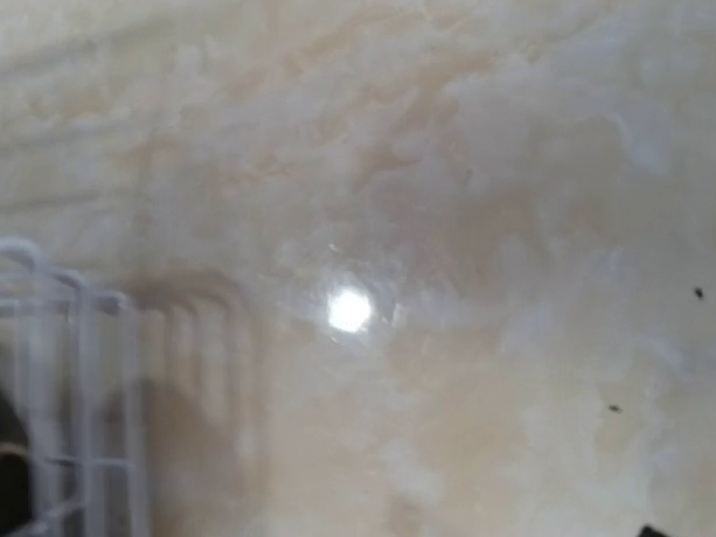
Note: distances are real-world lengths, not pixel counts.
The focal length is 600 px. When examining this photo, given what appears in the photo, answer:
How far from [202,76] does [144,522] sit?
7.21 inches

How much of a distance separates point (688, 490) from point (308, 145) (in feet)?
0.592

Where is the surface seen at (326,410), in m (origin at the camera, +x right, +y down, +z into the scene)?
(-0.011, 0.050, 0.207)

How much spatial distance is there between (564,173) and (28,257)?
0.228m

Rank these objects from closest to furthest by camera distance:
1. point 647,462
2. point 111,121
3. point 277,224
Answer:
1. point 647,462
2. point 277,224
3. point 111,121

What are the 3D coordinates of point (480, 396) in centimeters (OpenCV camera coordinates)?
(4.1, 4.3, 19.5)

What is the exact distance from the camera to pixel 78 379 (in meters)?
0.234

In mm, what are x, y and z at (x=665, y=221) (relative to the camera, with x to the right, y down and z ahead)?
(103, -16, 187)

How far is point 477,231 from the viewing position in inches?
7.95

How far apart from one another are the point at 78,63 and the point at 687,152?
261 millimetres

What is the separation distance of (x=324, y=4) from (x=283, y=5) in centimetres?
1.8

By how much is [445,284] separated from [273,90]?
0.102 meters

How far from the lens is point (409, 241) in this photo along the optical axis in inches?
8.16

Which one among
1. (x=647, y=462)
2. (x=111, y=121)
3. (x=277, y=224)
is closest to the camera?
(x=647, y=462)

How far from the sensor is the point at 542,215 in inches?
7.76

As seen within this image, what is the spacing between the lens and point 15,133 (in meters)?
0.262

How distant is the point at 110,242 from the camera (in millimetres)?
238

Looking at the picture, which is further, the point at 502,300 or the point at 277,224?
the point at 277,224

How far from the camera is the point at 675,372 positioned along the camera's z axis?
18.0 cm

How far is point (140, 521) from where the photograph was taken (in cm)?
21.8

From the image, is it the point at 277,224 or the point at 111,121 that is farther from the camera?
the point at 111,121

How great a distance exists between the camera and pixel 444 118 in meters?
0.210

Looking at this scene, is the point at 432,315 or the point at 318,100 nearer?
the point at 432,315
